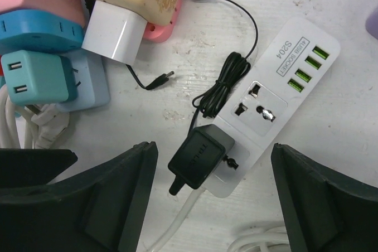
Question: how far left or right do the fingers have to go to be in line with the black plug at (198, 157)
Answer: For the black plug at (198, 157): 1.0 cm to the left.

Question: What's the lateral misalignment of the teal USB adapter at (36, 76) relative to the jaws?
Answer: Something like 13.8 cm to the left.

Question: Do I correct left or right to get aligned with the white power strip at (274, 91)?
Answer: Right!

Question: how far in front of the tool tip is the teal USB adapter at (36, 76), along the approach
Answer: The teal USB adapter at (36, 76): 6.2 cm.

